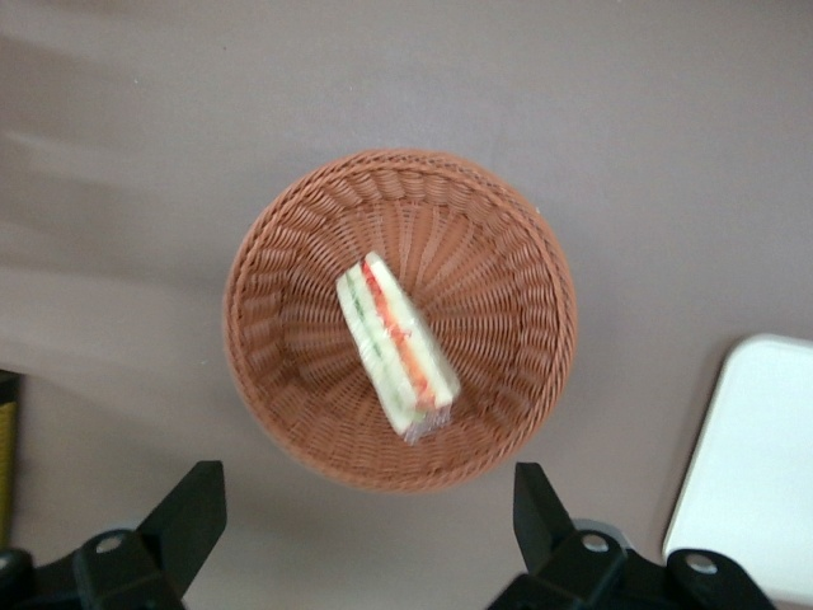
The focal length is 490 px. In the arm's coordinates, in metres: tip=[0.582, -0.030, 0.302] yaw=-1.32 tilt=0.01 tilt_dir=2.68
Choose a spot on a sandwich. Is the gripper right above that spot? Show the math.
Sandwich: pixel (395, 347)
Where the gripper would land: (394, 333)
Gap right in the image ≈ 0.001 m
Gap up in the image ≈ -0.009 m
Image right, in the arm's axes = (cos(yaw), sin(yaw)) = (cos(-1.32), sin(-1.32)) = (0.248, -0.969)
Image up, in the arm's axes = (-sin(yaw), cos(yaw)) = (0.969, 0.248)
Move = gap right × image right + gap up × image up = 0.001 × (0.248, -0.969) + (-0.009) × (0.969, 0.248) = (-0.008, -0.003) m
Target = tip + move = (0.582, -0.030) + (-0.008, -0.003) = (0.574, -0.033) m
Distance to move = √((-0.008)² + (-0.003)²) = 0.009 m
Lined up (within 0.02 m)? 0.009 < 0.02, so yes
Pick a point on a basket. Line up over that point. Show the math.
Basket: pixel (294, 421)
Where the gripper would land: (394, 333)
Gap right in the image ≈ -0.095 m
Gap up in the image ≈ -0.093 m
Image right, in the arm's axes = (cos(yaw), sin(yaw)) = (cos(-1.32), sin(-1.32)) = (0.248, -0.969)
Image up, in the arm's axes = (-sin(yaw), cos(yaw)) = (0.969, 0.248)
Move = gap right × image right + gap up × image up = -0.095 × (0.248, -0.969) + (-0.093) × (0.969, 0.248) = (-0.114, 0.069) m
Target = tip + move = (0.582, -0.030) + (-0.114, 0.069) = (0.468, 0.039) m
Distance to move = √((-0.114)² + 0.069²) = 0.133 m
Already lined up (within 0.02 m)? 0.133 ≥ 0.02, so no
